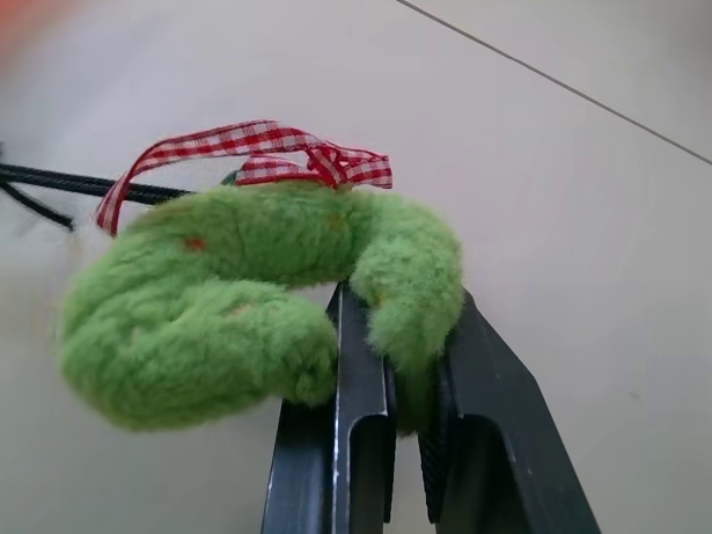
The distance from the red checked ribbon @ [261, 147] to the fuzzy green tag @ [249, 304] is 35 millimetres.
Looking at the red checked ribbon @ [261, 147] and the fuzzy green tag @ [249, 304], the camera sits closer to the fuzzy green tag.
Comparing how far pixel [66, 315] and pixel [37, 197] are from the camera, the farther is pixel [37, 197].
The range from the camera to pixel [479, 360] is 64 millimetres.
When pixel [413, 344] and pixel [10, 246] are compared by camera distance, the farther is pixel [10, 246].
